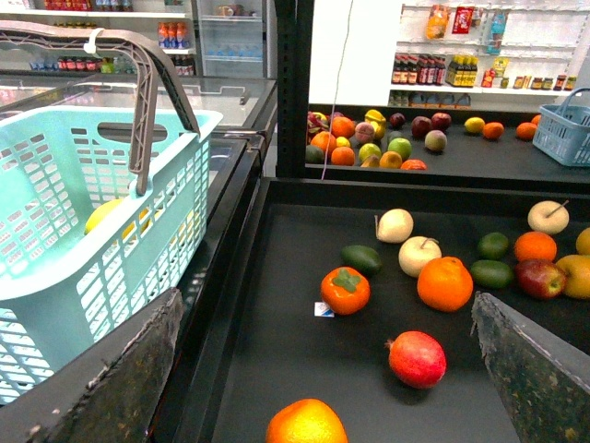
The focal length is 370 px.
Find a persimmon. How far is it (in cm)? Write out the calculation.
Location: (344, 290)
Endpoints: (327, 273), (363, 308)
Size in pixels = sqrt((363 - 327)**2 + (308 - 273)**2) = 50 px
True size ~ 8.7 cm
Distance = focal length * true size / size in pixels = 370 * 8.7 / 50 = 64.4 cm
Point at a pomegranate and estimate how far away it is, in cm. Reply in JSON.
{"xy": [417, 359], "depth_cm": 51.0}
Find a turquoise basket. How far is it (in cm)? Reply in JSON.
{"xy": [82, 211], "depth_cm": 57.6}
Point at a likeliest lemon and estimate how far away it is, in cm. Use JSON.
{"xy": [473, 124], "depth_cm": 163.1}
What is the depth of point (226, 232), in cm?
61.2
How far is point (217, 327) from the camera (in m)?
0.523
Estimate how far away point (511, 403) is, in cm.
8.6
